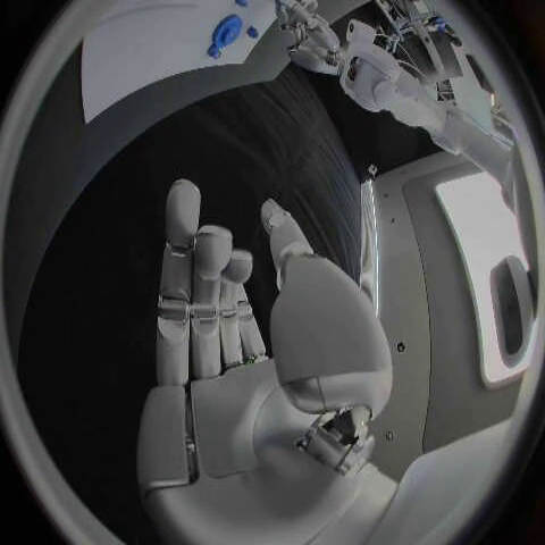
The spot at (354, 275) — depth? Answer: 1.27 m.
